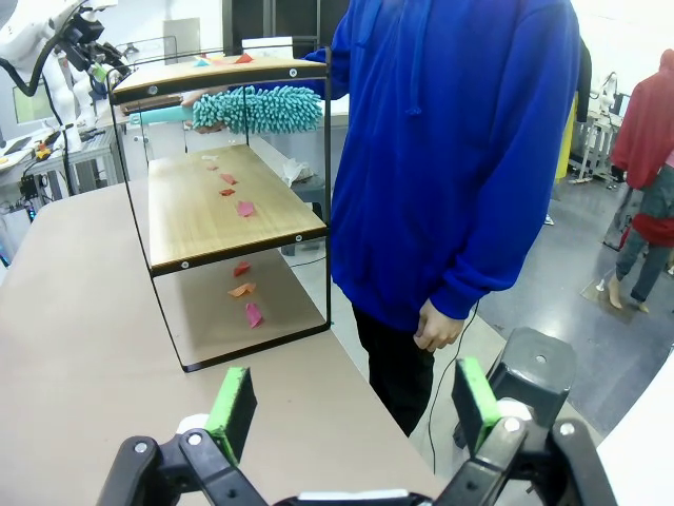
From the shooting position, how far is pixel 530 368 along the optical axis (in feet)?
3.34

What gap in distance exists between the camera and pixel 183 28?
496.4 cm

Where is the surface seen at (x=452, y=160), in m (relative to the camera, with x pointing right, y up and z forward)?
(0.168, 0.148, 0.525)

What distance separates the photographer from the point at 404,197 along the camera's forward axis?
59.1 centimetres

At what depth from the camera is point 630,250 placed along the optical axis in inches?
67.14

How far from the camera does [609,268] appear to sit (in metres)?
2.17

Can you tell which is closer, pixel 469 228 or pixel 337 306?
pixel 469 228

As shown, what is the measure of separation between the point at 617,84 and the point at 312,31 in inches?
213.19

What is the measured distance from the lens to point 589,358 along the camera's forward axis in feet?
4.94

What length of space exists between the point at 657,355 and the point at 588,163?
10.360 ft

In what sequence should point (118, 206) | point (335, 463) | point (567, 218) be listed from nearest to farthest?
point (335, 463) → point (118, 206) → point (567, 218)

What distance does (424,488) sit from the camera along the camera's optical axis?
12.77 inches

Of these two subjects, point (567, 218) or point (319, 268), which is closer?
point (319, 268)

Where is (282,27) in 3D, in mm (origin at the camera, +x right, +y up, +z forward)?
(-1022, 4363, 6099)

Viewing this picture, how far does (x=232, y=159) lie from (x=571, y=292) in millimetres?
2098

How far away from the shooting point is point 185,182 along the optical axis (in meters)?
0.55

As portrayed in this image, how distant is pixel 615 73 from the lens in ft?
10.77

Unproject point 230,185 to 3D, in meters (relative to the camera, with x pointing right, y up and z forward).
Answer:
(-0.158, 0.113, 0.535)

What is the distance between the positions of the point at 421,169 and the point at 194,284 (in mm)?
412

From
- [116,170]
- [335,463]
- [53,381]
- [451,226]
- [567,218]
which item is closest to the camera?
[335,463]

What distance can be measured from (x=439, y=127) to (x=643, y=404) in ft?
1.62

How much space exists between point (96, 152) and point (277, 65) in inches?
83.57

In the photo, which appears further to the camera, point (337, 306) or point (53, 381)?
point (337, 306)
